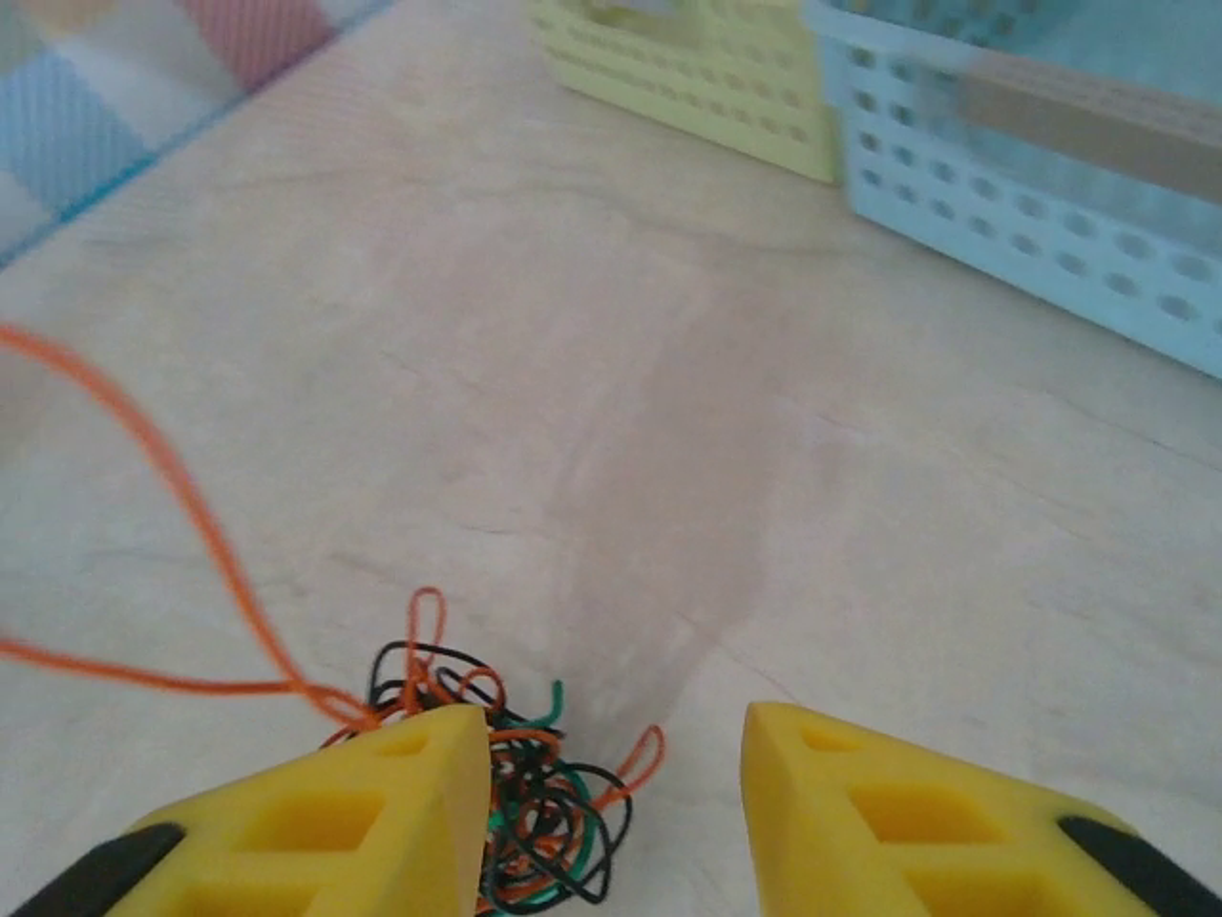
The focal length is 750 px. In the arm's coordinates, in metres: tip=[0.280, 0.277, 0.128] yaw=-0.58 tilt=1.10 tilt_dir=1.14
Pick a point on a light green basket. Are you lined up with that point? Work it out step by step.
Light green basket: at (722, 71)
Going straight down, the gripper lands at: (745, 868)
Gap right in the image ≈ 0.030 m (as if seen from straight overhead; perspective puts the point's pixel left of the landing spot)
Gap up in the image ≈ 0.267 m
Image right, in the arm's axes = (cos(yaw), sin(yaw)) = (cos(-0.58), sin(-0.58)) = (0.836, -0.548)
Image up, in the arm's axes = (-sin(yaw), cos(yaw)) = (0.548, 0.836)
Move = gap right * image right + gap up * image up = 0.030 * (0.836, -0.548) + 0.267 * (0.548, 0.836) = (0.171, 0.207) m
New position = tip + move = (0.280, 0.277) + (0.171, 0.207) = (0.451, 0.484) m
Distance to move = sqrt(0.171^2 + 0.207^2) = 0.268 m
Lined up (within 0.02 m)? 0.268 >= 0.02, so no
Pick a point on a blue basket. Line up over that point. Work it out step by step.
Blue basket: at (1121, 249)
Going straight down, the gripper lands at: (745, 868)
Gap right in the image ≈ 0.123 m
Gap up in the image ≈ 0.135 m
Image right, in the arm's axes = (cos(yaw), sin(yaw)) = (cos(-0.58), sin(-0.58)) = (0.836, -0.548)
Image up, in the arm's axes = (-sin(yaw), cos(yaw)) = (0.548, 0.836)
Move = gap right * image right + gap up * image up = 0.123 * (0.836, -0.548) + 0.135 * (0.548, 0.836) = (0.177, 0.045) m
New position = tip + move = (0.280, 0.277) + (0.177, 0.045) = (0.457, 0.322) m
Distance to move = sqrt(0.177^2 + 0.045^2) = 0.183 m
Lined up before moving (within 0.02 m)? 0.183 >= 0.02, so no
